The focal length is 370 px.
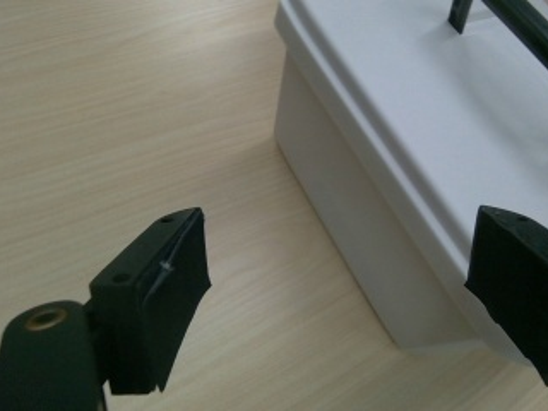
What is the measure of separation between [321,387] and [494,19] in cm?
26.2

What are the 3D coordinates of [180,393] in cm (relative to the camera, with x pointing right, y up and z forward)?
(-5.7, -11.7, 23.5)

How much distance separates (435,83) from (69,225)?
25.5 cm

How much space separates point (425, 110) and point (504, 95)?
53mm

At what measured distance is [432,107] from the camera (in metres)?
0.183

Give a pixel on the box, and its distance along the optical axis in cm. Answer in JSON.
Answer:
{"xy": [418, 110], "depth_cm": 18.0}

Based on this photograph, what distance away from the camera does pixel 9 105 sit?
30.6 cm

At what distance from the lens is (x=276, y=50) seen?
0.372 m

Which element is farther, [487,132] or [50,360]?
[487,132]

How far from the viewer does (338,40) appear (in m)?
0.193

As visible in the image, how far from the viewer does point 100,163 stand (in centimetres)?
29.6

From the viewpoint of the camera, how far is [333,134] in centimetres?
23.1

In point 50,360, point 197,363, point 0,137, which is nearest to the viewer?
point 50,360

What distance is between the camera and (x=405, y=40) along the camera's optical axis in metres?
0.200

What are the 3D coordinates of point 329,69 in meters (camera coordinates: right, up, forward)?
(0.030, 0.073, 0.197)

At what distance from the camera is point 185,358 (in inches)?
9.64

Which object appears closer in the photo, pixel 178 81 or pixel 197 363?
pixel 197 363

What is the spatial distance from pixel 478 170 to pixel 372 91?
0.064 metres
